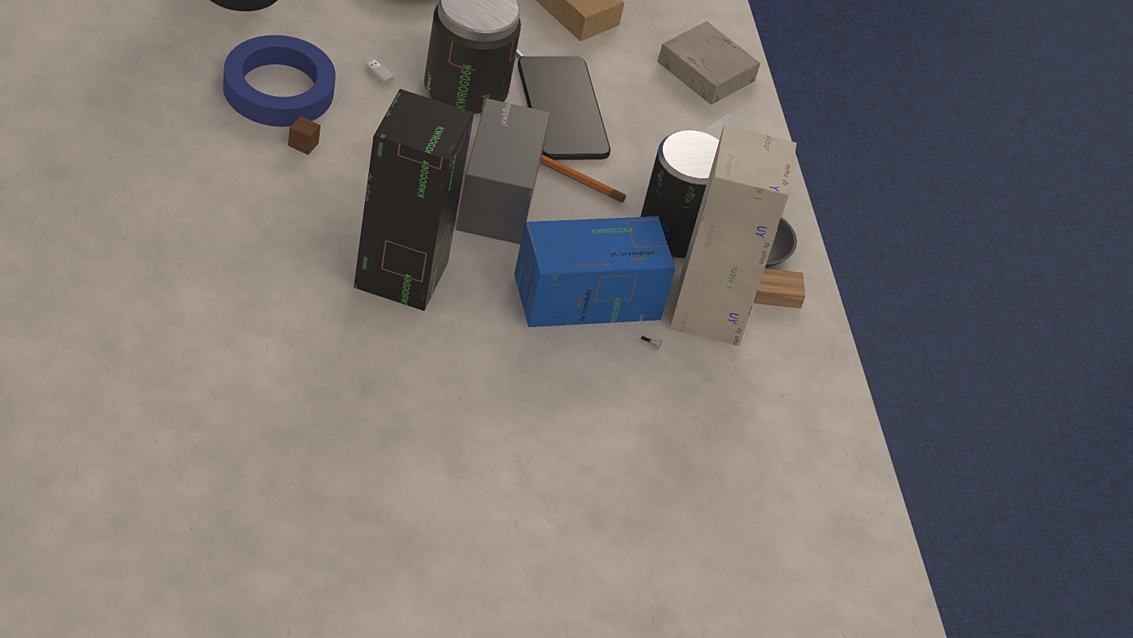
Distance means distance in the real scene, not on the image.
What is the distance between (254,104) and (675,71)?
0.460 metres

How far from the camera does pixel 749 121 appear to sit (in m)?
2.313

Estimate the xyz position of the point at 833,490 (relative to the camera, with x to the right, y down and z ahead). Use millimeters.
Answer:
(243, 155, 1987)

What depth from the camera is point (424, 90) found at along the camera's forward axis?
2264mm

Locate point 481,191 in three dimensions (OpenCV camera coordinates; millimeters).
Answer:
(-82, -122, 2091)

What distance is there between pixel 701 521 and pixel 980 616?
117.5 cm

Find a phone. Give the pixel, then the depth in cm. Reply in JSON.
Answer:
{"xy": [566, 105], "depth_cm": 227.1}

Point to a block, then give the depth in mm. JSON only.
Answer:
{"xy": [303, 135], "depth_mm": 2155}

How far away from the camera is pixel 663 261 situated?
204.6 centimetres

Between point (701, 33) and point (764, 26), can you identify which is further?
point (764, 26)

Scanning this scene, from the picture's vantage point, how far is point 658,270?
6.691 ft

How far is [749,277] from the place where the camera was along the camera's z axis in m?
2.022

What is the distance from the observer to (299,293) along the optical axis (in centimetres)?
204.5

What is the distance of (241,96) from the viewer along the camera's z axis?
7.147ft

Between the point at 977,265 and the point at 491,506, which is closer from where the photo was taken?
the point at 491,506

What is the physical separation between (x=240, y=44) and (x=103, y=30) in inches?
5.74

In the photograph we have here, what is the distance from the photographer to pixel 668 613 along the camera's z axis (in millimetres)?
1864

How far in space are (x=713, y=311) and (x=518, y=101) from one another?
0.359 meters

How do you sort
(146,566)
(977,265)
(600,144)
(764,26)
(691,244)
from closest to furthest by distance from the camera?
(146,566)
(691,244)
(600,144)
(977,265)
(764,26)
